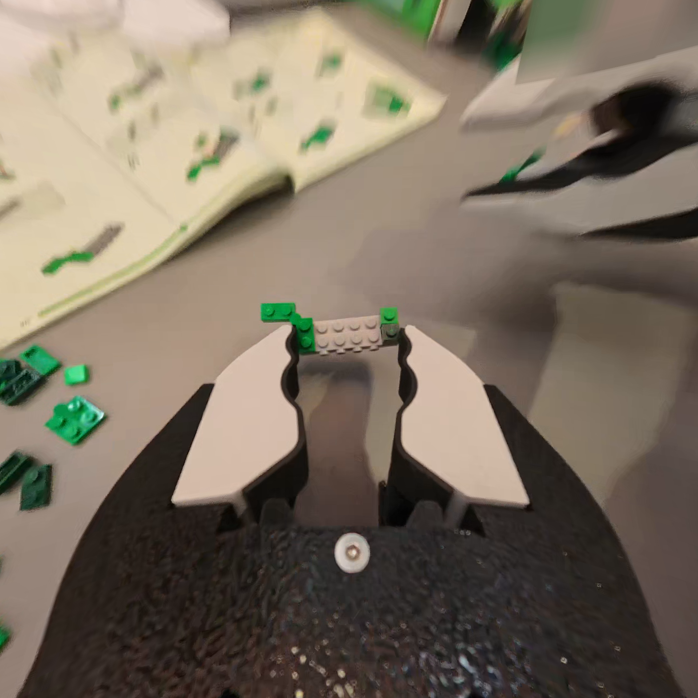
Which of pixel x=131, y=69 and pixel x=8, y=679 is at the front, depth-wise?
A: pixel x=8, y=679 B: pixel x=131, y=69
A
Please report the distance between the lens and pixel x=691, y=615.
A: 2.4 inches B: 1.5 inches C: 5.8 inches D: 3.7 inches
C
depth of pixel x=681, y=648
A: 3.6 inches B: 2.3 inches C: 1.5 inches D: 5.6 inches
D
